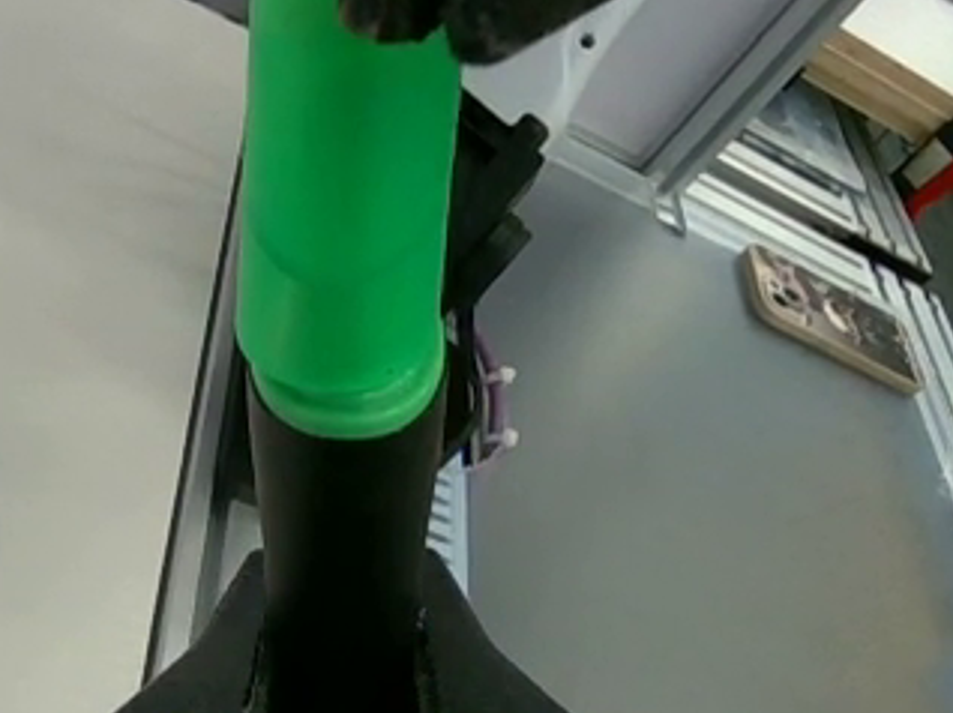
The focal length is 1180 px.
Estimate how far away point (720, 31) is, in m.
0.755
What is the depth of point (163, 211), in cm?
55.3
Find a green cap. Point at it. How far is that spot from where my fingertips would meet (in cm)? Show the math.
Where the fingertips would meet: pixel (343, 573), depth ≈ 14.9 cm
Green cap: pixel (349, 115), depth ≈ 7.5 cm
Forward = object depth - fingertip depth = 7.5 - 14.9 = -7.4 cm
Right of the fingertips ≈ 0.1 cm
Down from the fingertips ≈ -3.8 cm
Total distance = √(forward² + right² + down²) = √((-7.4)² + 0.1² + (-3.8)²) = 8.3 cm
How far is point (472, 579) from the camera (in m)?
0.508
